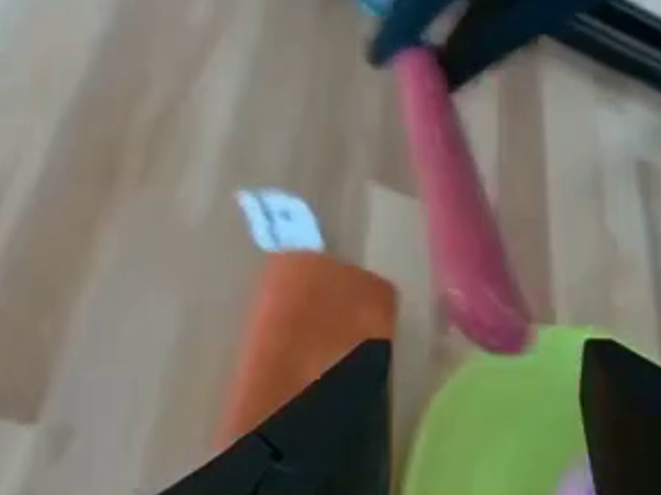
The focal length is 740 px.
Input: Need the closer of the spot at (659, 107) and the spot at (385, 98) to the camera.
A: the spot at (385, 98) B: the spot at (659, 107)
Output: A
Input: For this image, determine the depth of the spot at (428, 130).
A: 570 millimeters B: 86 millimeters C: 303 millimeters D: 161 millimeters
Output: D
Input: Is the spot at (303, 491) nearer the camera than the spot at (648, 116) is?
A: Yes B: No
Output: A
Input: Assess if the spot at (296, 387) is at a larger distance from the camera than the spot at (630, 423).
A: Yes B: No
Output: A
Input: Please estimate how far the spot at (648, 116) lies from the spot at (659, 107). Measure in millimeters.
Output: 28 millimeters
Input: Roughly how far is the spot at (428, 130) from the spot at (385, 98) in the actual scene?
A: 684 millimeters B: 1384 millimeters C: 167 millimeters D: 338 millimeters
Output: D
